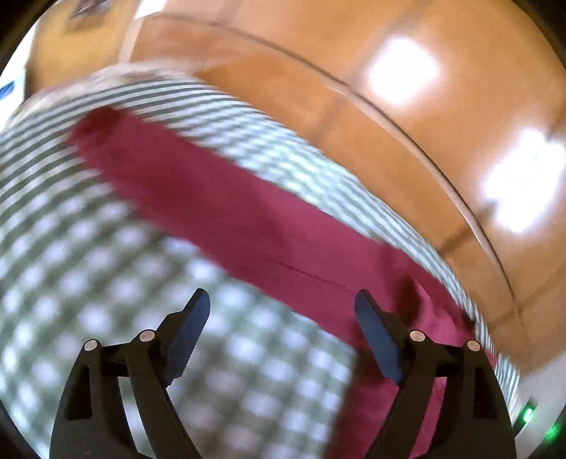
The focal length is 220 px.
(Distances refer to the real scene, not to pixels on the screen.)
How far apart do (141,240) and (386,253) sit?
0.906 ft

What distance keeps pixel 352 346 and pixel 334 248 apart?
0.349 feet

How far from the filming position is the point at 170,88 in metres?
0.279

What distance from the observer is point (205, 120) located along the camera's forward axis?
10.59 inches

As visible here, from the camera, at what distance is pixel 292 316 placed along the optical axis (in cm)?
16.0

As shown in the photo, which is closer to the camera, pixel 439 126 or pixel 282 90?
pixel 439 126

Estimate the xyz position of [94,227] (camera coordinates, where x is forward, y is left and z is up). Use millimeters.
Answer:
(112, 133, 6)

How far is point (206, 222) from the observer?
17.0cm

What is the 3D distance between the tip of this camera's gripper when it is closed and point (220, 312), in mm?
44

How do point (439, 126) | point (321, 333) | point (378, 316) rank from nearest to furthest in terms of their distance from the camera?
point (378, 316) → point (321, 333) → point (439, 126)

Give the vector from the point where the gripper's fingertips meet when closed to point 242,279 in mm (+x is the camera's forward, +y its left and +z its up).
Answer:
(28, 29, 2)

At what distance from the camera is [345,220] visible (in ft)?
0.941

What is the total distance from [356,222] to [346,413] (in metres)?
0.244

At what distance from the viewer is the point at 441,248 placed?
0.405 metres

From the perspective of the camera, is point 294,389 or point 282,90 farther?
point 282,90

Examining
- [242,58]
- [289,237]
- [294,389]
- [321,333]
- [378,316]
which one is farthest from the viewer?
[242,58]

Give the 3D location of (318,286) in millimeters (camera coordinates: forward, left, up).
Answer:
(190, -33, -46)

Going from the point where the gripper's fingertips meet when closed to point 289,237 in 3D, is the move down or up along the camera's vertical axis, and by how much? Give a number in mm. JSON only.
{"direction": "up", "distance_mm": 33}

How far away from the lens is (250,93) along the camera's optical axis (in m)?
0.418

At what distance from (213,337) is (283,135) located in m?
0.325

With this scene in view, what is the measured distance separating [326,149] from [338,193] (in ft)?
0.533

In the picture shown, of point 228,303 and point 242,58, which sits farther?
point 242,58

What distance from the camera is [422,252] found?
1.132 feet

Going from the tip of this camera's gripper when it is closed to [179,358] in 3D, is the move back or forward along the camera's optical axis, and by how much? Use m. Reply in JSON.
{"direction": "back", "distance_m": 0.064}

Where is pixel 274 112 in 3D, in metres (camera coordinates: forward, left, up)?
(0.426, 0.015, 0.274)

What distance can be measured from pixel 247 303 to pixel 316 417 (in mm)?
101

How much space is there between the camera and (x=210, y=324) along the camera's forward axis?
4.94 inches
